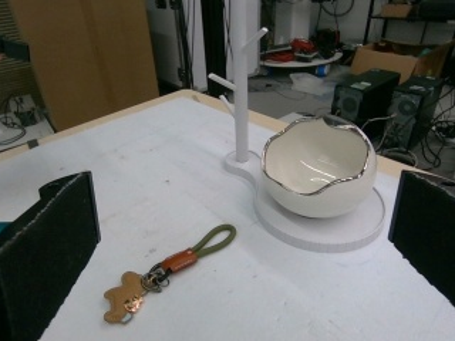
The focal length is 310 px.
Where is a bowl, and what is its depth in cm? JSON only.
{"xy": [317, 159], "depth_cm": 42.0}
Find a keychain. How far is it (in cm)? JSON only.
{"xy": [125, 294], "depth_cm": 32.0}
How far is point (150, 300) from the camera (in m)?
0.321
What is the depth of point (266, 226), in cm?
39.2
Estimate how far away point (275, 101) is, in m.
2.419
